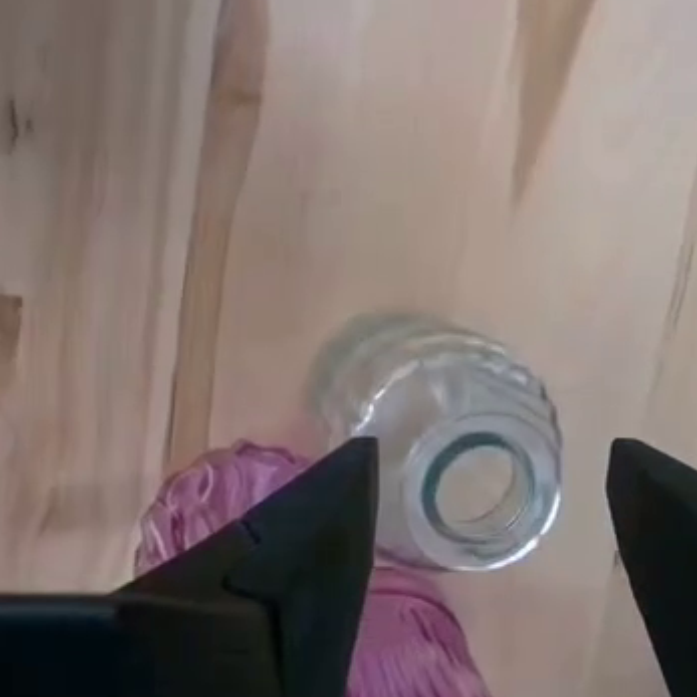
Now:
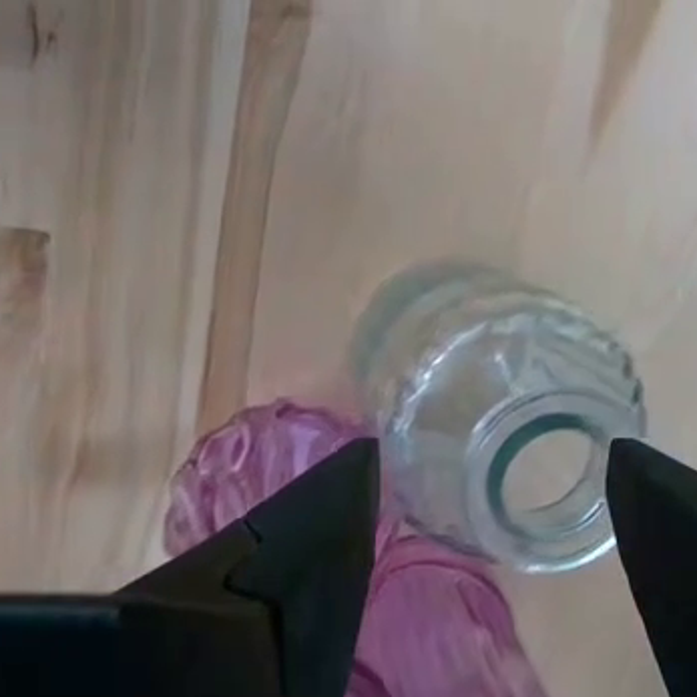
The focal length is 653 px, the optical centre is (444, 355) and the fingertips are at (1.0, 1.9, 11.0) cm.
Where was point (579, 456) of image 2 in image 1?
[504, 471]
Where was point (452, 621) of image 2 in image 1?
[403, 632]
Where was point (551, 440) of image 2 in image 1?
[475, 456]
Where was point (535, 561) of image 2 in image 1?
[471, 562]
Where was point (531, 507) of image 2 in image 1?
[466, 518]
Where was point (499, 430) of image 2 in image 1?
[430, 449]
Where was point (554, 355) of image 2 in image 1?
[477, 385]
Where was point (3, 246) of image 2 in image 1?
out of view
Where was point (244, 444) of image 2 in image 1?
[209, 481]
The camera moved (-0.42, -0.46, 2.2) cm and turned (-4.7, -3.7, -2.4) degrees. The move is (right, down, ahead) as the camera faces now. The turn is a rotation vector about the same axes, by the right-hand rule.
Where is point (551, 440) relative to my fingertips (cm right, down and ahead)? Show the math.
In image 1: (475, 456)
Lens distortion: small
Without the rotation = (475, 456) rotated by (4.7, 3.7, 2.4) degrees = (514, 404)
Shift in x = 514 − 551 = -37 px
Pixels from centre = 514 − 444 = 70 px
Depth = (focal length × move right − pixels from centre × move ahead) / shift = (653 × (-0.42) − 70 × 2.2) / (-37) = (-274.26 − 154) / (-37) = -428.26 / (-37) = 11.6 cm
Right of the camera = (x − centre x) × depth / focal length = (551 − 444) × 11.6 / 653 = 1.9 cm
Down from the camera = (y − centre y) × depth / focal length = (440 − 355) × 11.6 / 653 = 1.5 cm
From the fingertips = (right, down, depth) − fingertips = (1.9, 1.5, 11.6) − (1.0, 1.9, 11.0) = (0.9, -0.4, 0.6) cm
Would closing now pinch that exact spot? maybe
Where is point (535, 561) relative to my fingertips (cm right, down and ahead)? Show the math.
In image 1: (471, 562)
Lens distortion: small
Without the rotation = (471, 562) rotated by (4.7, 3.7, 2.4) degrees = (505, 507)
Shift in y = 507 − 561 = -54 px
Pixels from centre = 507 − 355 = 152 px
Depth = (focal length × move down − pixels from centre × move ahead) / shift = (653 × (-0.46) − 152 × 2.2) / (-54) = (-300.38 − 334.4) / (-54) = -634.78 / (-54) = 11.8 cm
Right of the camera = (x − centre x) × depth / focal length = (535 − 444) × 11.8 / 653 = 1.6 cm
Down from the camera = (y − centre y) × depth / focal length = (561 − 355) × 11.8 / 653 = 3.7 cm
From the fingertips = (right, down, depth) − fingertips = (1.6, 3.7, 11.8) − (1.0, 1.9, 11.0) = (0.6, 1.8, 0.8) cm
Would closing now pinch that exact spot? no
